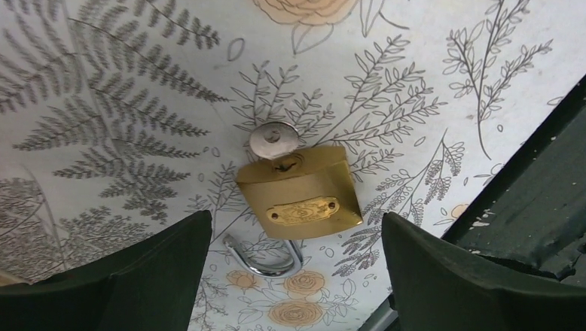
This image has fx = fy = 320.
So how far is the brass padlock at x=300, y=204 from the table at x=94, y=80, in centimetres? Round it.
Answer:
9 centimetres
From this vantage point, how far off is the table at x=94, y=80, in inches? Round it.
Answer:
5 inches
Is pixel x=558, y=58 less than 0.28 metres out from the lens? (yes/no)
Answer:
yes
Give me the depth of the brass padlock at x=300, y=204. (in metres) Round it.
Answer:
0.14 metres
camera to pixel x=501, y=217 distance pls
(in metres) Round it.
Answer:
0.17 metres
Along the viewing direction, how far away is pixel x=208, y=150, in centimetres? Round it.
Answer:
14 centimetres
